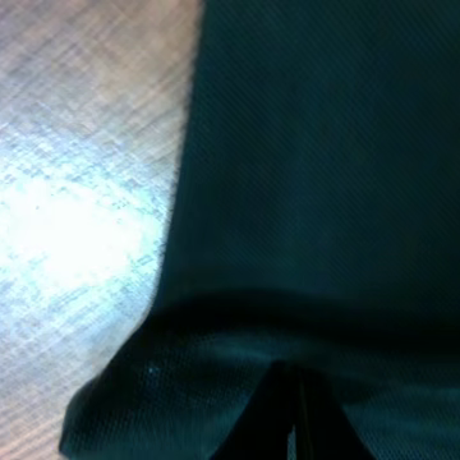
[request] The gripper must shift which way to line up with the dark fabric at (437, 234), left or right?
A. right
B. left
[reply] A
